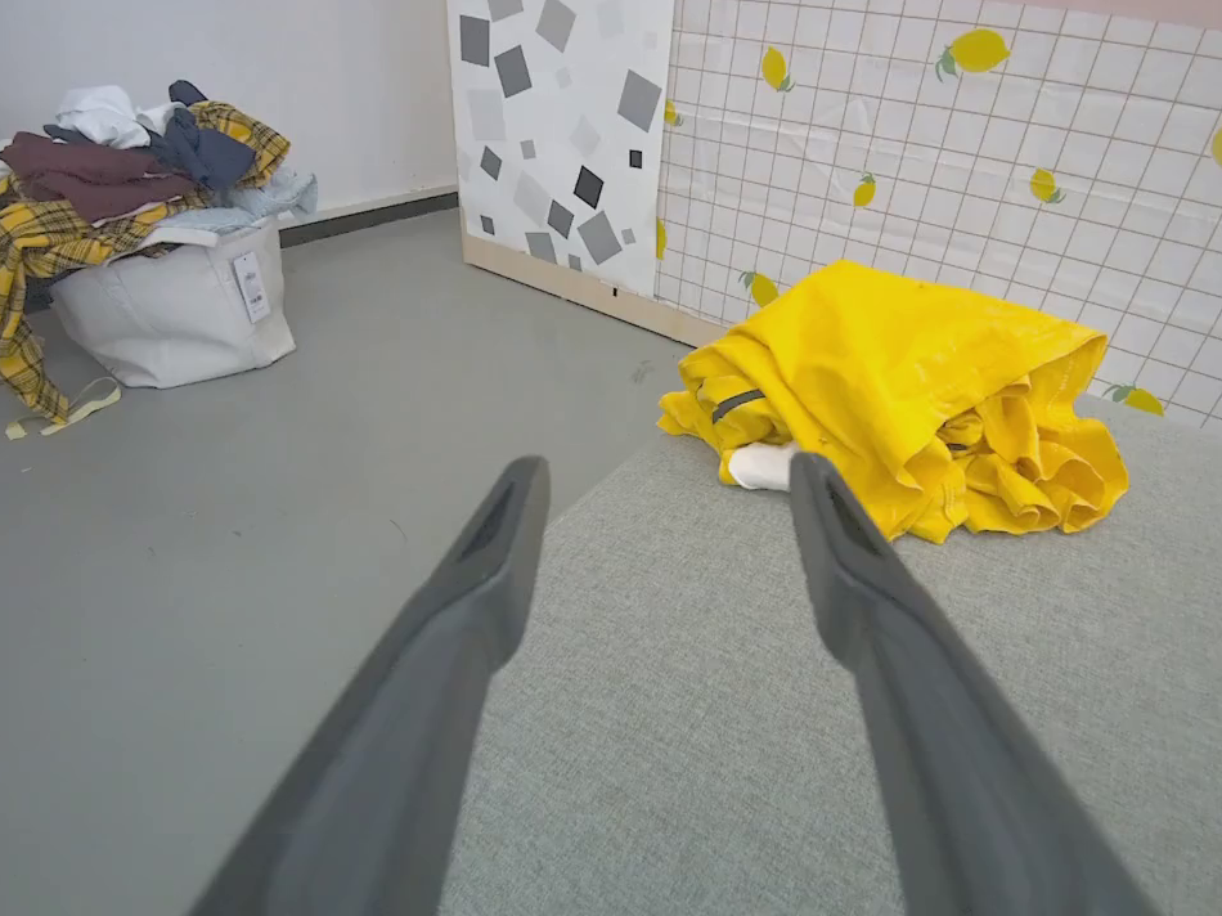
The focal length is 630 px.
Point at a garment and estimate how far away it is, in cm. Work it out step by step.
Position in the image: (112, 180)
Edges: (89, 221), (100, 146)
Apparent size = sqrt((100 - 89)^2 + (221 - 146)^2) = 76 px
Real size: about 10.6 cm
Depth = focal length * real size / apparent size = 630 * 10.6 / 76 = 87.9 cm
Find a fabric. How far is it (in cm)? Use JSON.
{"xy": [1221, 641], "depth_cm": 26.7}
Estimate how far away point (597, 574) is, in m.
0.304
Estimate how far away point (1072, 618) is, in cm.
27.8
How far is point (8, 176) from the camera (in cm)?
89.3
